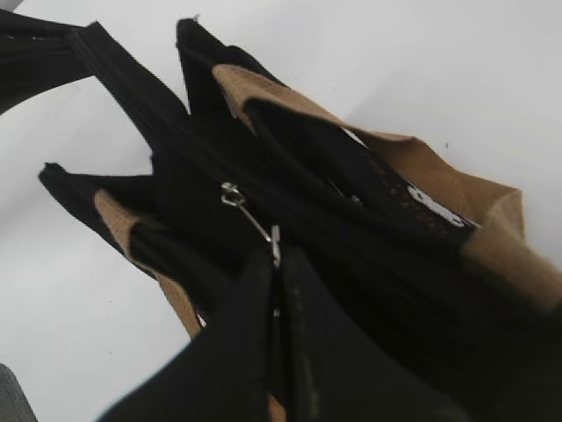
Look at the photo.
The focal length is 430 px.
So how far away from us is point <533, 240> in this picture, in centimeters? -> It's about 26.7 centimeters away.
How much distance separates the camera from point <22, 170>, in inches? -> Approximately 18.0 inches.
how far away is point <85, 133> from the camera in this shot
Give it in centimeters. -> About 43.7 centimeters.
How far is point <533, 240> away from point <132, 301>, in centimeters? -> Straight line: 29.7 centimeters.
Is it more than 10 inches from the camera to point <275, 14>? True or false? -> True
